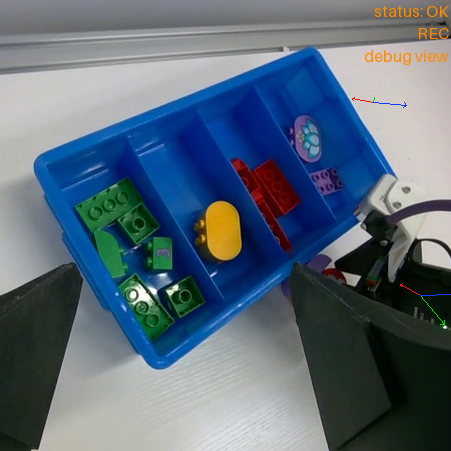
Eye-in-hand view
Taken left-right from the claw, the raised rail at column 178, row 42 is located 1.9 cm left.
